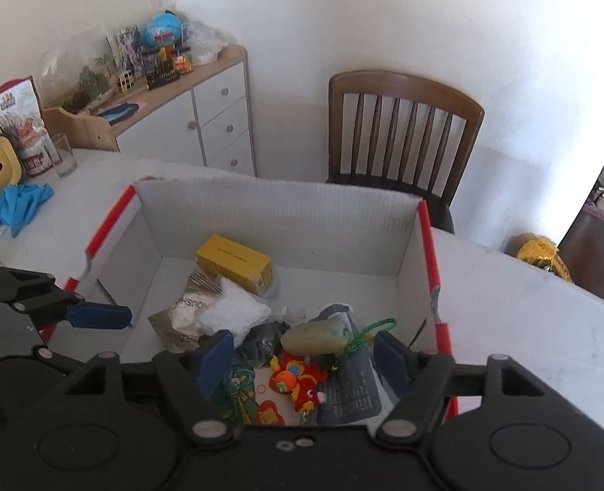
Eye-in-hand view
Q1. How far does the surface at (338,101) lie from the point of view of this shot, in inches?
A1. About 34 inches from the camera.

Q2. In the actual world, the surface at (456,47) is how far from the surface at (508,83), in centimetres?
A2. About 19 centimetres apart.

